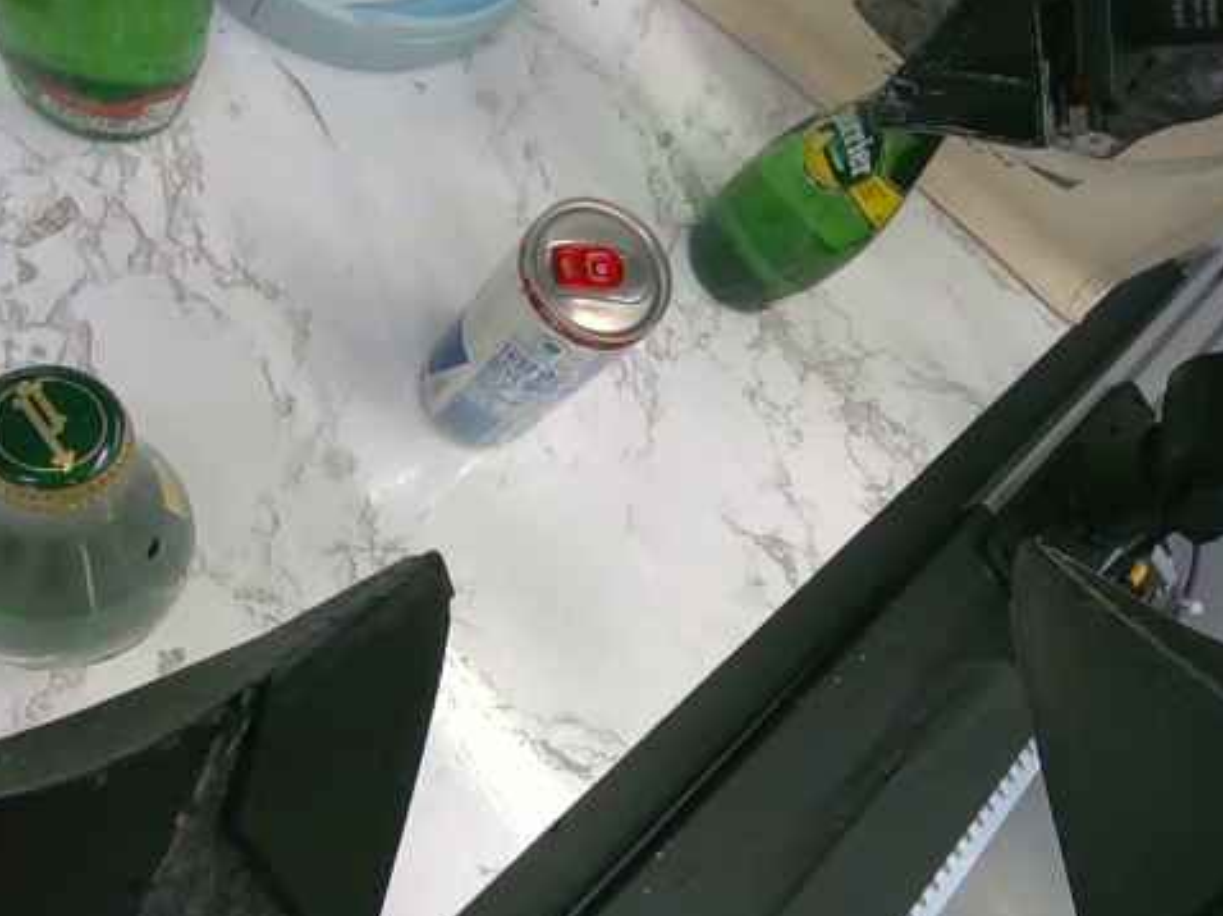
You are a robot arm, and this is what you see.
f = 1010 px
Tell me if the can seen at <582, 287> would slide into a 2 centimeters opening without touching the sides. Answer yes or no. No
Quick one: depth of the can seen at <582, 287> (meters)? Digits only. 0.323
